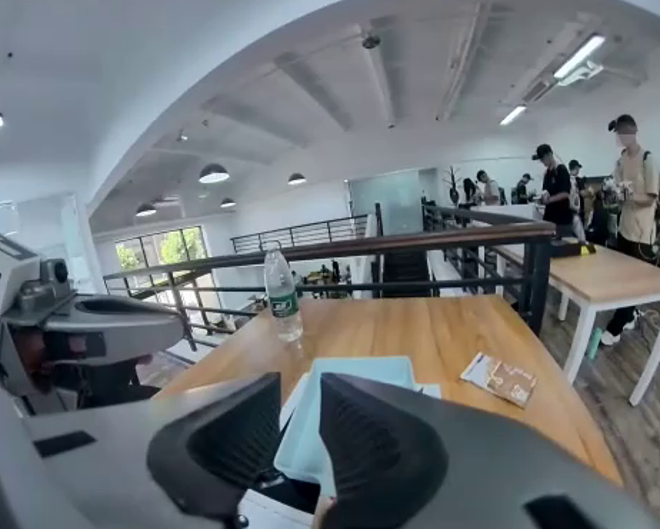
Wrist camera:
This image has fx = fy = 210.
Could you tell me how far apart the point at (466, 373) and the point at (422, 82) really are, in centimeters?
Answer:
507 cm
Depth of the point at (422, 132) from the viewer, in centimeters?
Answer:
495 cm
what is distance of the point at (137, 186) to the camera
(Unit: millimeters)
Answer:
3738 mm
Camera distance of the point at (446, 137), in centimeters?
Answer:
484 cm
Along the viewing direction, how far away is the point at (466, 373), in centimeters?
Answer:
42 cm
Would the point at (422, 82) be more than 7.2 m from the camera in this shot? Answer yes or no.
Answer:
no
